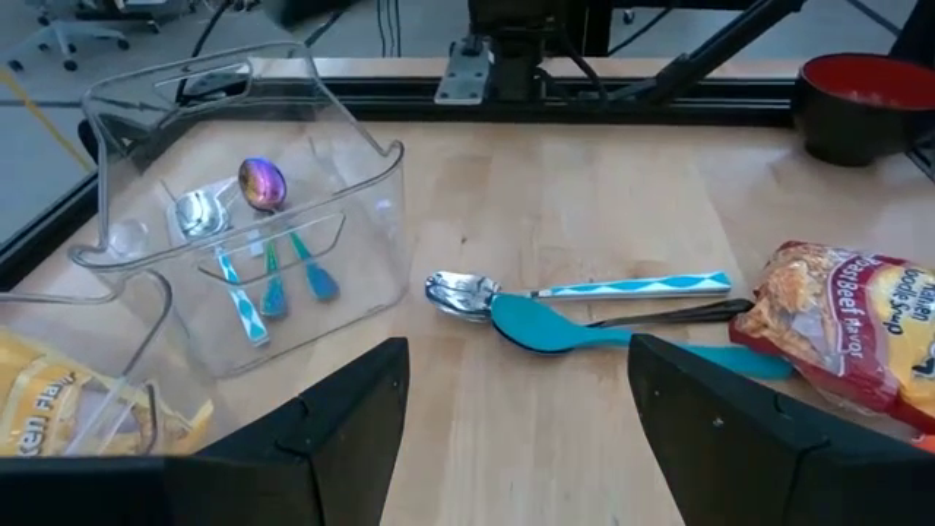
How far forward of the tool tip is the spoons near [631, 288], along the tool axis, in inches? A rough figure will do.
7 in.
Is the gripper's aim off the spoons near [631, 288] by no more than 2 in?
Nope.
